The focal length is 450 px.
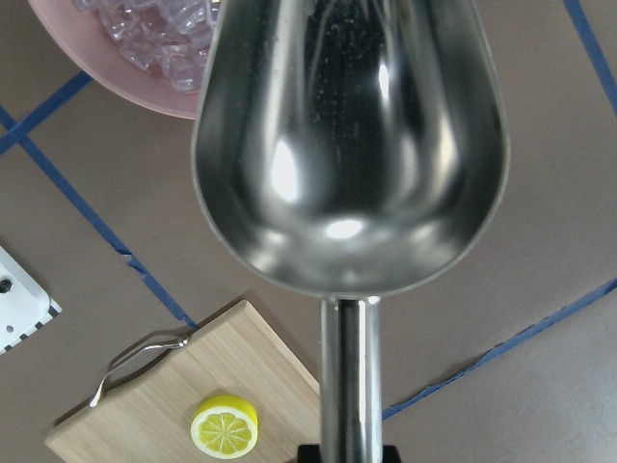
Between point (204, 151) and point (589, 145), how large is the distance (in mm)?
348

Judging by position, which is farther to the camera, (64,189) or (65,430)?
(65,430)

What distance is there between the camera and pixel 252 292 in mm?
392

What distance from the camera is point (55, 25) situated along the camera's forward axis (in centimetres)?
24.2

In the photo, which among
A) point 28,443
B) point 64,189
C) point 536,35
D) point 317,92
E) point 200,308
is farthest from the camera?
point 28,443

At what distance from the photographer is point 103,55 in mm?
260

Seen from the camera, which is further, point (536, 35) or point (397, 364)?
point (397, 364)

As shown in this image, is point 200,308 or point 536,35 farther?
point 200,308

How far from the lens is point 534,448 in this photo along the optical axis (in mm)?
456

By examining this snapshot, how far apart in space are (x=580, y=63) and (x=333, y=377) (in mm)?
347

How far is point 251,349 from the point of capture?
0.391 metres

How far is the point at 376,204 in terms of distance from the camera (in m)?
0.110

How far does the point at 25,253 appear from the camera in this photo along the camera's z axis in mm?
374

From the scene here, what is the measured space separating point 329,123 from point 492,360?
0.385m

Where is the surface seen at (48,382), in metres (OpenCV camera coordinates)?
(-0.243, 0.142, 0.415)

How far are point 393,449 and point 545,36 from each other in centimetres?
33.1

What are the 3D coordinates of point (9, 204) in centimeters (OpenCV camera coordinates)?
(-24.4, -2.1, 36.1)

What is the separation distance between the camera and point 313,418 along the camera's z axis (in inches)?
16.40

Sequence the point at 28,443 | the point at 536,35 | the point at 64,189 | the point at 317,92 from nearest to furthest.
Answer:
the point at 317,92 < the point at 536,35 < the point at 64,189 < the point at 28,443

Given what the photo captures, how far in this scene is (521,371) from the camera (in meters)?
0.426

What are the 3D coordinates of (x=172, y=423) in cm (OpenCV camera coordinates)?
(-12.8, 18.0, 41.3)

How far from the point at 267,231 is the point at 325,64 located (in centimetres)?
4.4

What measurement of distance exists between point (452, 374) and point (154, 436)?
28.7 centimetres
